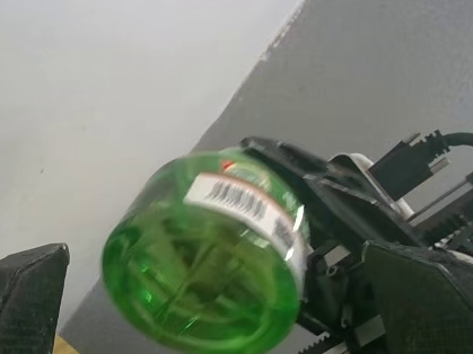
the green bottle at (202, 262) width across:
4.8cm.
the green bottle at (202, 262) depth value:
10.8cm.
